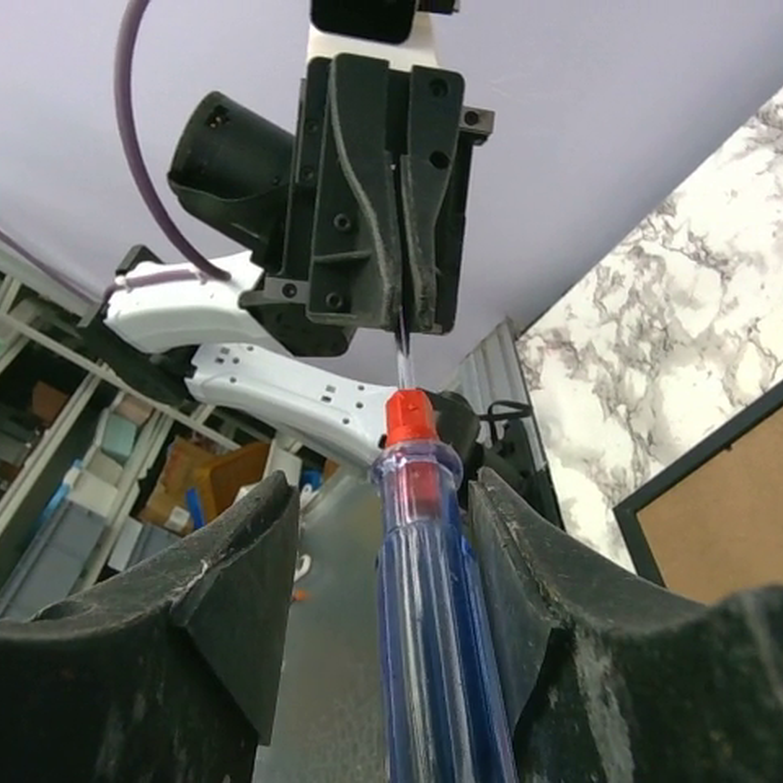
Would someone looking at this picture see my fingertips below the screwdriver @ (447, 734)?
no
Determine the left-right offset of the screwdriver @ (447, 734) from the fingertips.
right by 11 millimeters
